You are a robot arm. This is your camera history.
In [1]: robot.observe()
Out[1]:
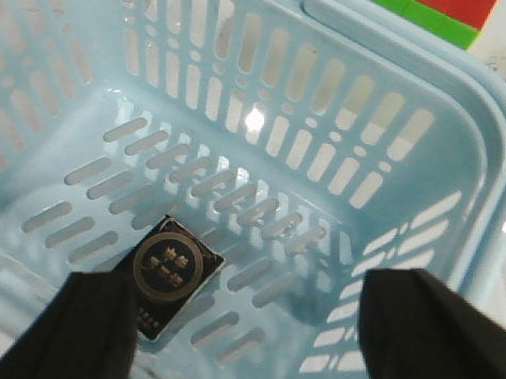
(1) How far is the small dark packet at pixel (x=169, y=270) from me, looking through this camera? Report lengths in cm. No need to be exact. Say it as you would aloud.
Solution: thirty-seven centimetres
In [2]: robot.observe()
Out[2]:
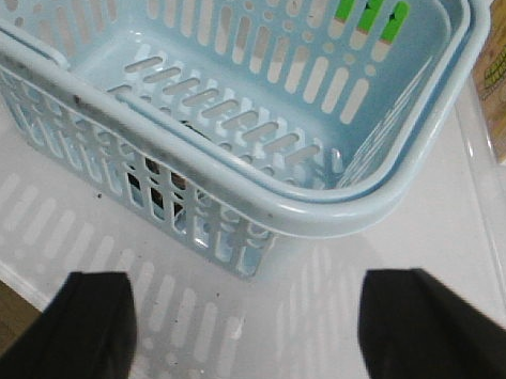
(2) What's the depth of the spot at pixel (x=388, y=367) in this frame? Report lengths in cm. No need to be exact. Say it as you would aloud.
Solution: nine centimetres
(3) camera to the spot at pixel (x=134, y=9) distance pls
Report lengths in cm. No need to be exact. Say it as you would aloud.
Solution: forty-nine centimetres
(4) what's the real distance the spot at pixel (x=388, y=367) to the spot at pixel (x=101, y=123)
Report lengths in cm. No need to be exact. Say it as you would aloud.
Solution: twenty centimetres
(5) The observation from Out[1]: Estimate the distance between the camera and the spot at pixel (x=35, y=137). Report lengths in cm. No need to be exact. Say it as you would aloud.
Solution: forty centimetres
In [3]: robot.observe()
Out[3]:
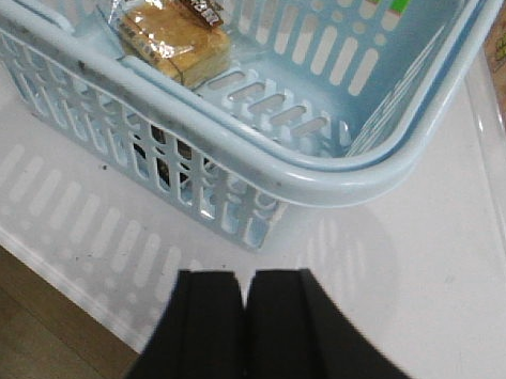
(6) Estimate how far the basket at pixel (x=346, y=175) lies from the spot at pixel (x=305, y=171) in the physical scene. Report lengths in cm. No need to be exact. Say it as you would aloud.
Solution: two centimetres
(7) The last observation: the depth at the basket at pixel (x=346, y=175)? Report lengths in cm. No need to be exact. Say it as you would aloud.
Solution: twenty-three centimetres
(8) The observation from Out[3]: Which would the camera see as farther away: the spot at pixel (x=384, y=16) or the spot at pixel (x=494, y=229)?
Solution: the spot at pixel (x=494, y=229)
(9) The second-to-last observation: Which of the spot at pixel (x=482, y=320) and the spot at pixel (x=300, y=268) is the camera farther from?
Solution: the spot at pixel (x=300, y=268)
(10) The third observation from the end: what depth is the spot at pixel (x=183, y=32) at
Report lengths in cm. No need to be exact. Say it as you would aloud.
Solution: thirty-five centimetres
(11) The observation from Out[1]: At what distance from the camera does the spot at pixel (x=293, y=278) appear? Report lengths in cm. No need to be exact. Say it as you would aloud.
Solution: forty centimetres
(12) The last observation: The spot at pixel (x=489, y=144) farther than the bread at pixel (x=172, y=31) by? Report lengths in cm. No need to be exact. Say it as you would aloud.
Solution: six centimetres
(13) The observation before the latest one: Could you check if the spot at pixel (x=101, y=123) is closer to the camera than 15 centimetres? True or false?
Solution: false
